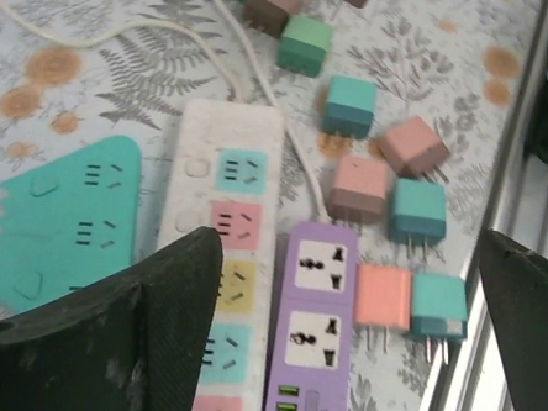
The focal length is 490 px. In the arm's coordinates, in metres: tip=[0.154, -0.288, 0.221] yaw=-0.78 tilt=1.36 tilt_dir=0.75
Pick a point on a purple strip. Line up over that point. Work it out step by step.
Purple strip: pixel (314, 343)
Going straight down, the gripper lands at: (295, 339)
Error right in the image ≈ 0.012 m
Error up in the image ≈ -0.002 m
Image right, in the arm's axes = (cos(yaw), sin(yaw)) = (cos(-0.78), sin(-0.78)) = (0.711, -0.703)
Image up, in the arm's axes = (-sin(yaw), cos(yaw)) = (0.703, 0.711)
Move = error right × image right + error up × image up = 0.012 × (0.711, -0.703) + (-0.002) × (0.703, 0.711) = (0.007, -0.010) m
New position = tip + move = (0.154, -0.288) + (0.007, -0.010) = (0.161, -0.298) m
Distance to move = √(0.007² + (-0.010)²) = 0.012 m
Already lined up (within 0.02 m)? 0.012 < 0.02, so yes
